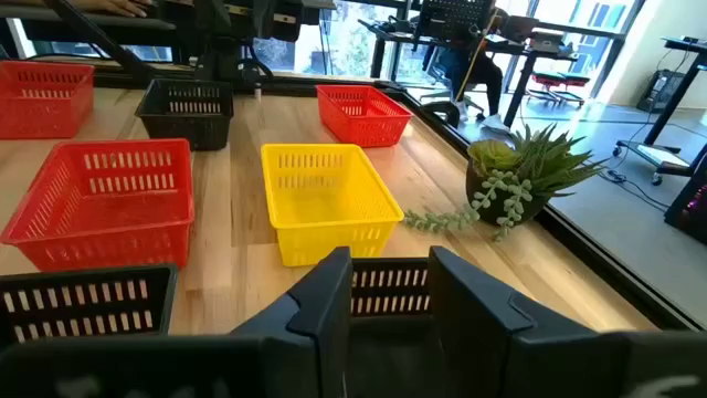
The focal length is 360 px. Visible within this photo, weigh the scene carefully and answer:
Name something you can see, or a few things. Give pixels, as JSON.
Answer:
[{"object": "back black basket", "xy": [186, 114]}]

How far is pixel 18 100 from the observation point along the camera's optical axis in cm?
42.3

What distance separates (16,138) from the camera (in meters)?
0.445

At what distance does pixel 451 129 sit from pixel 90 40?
0.648 meters

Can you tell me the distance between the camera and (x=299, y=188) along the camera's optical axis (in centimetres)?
43.0

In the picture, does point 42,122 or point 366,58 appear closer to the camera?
point 42,122

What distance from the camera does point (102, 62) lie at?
696 millimetres

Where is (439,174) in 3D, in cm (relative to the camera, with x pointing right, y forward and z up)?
(12.0, 54.2, 3.9)

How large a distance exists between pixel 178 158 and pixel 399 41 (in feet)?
8.827

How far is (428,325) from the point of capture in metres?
0.290

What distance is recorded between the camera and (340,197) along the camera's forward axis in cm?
43.8

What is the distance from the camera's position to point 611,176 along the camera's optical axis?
130.03 inches

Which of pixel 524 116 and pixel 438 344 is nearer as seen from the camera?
pixel 438 344

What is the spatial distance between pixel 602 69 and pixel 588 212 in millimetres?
3154

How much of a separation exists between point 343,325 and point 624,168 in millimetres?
4355

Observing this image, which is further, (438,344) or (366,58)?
(366,58)

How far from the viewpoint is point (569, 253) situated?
40.8 cm

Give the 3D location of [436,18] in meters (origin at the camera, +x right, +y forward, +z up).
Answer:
(0.551, 2.549, 1.295)
